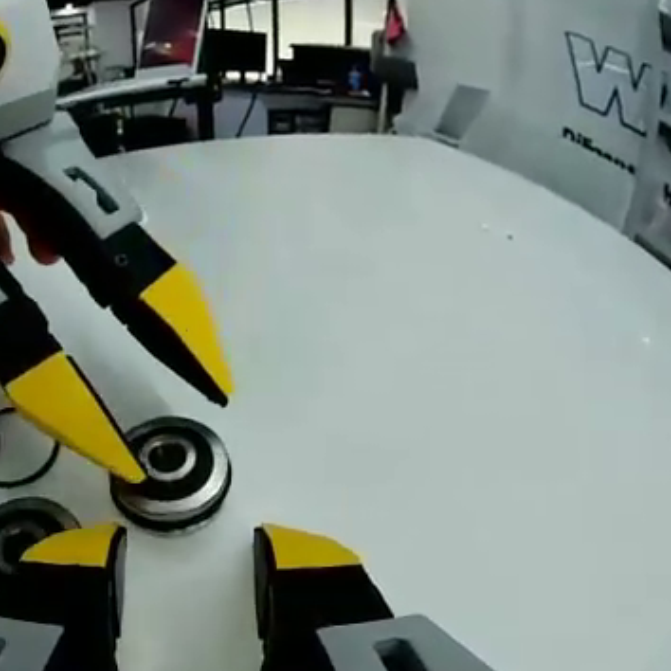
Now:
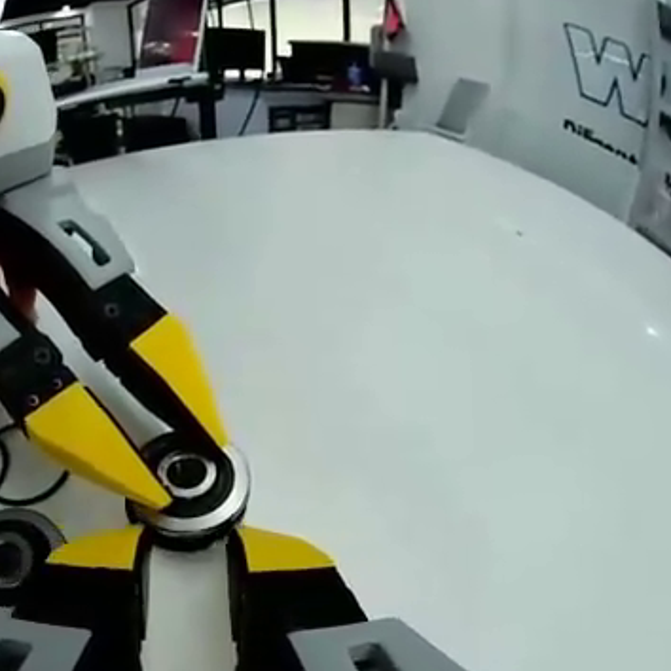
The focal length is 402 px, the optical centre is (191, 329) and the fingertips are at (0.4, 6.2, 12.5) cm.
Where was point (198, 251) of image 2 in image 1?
[191, 247]
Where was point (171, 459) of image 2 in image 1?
[154, 444]
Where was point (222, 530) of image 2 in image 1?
[202, 516]
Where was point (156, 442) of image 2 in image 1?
[139, 426]
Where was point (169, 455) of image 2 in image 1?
[152, 440]
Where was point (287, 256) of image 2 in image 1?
[279, 254]
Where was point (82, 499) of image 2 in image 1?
[68, 483]
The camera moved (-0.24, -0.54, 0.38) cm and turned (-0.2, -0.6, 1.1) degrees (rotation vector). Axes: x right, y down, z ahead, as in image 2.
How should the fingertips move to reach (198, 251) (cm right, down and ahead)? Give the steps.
Match in image 1: (191, 247)
Lens distortion: small
With the camera's turn undone = (191, 247) rotated by (0.2, 0.6, -1.1) degrees = (194, 246)
Disparity in y = 246 - 251 = -5 px, too small to triangulate
Depth by eye ≈ 29.4 cm
Right of the camera = (x - centre x) · depth / focal length = (198 - 191) · 29.4 / 402 = 0.5 cm
Down from the camera = (y - centre y) · depth / focal length = (251 - 329) · 29.4 / 402 = -5.7 cm
From the fingertips = (right, down, depth) - fingertips = (0.5, -5.7, 29.4) - (0.4, 6.2, 12.5) = (0.1, -11.9, 16.9) cm
If I closed now, would that point be between the fingertips? no
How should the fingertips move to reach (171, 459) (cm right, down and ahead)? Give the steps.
Match in image 1: (154, 444)
Lens distortion: too large to triangulate
Depth by eye ≈ 13.2 cm
Right of the camera = (x - centre x) · depth / focal length = (171 - 191) · 13.2 / 402 = -0.7 cm
Down from the camera = (y - centre y) · depth / focal length = (459 - 329) · 13.2 / 402 = 4.3 cm
From the fingertips = (right, down, depth) - fingertips = (-0.7, 4.3, 13.2) - (0.4, 6.2, 12.5) = (-1.1, -1.9, 0.7) cm
If I closed now, would that point be between the fingertips? maybe
